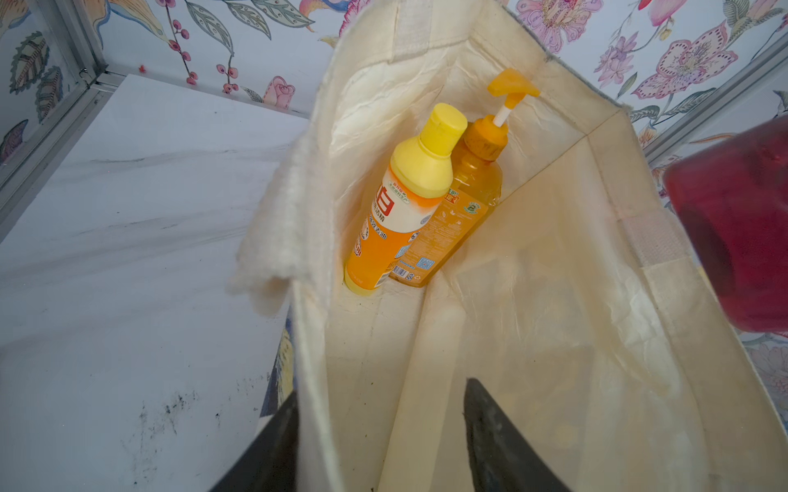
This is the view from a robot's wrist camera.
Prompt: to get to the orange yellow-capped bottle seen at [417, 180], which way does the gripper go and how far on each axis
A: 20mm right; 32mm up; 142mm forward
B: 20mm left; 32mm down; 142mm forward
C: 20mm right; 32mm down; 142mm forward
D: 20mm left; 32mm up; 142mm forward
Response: A

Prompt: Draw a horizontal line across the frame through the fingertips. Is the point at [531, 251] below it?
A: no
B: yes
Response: A

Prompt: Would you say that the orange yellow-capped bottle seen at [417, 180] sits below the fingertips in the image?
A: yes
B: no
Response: B

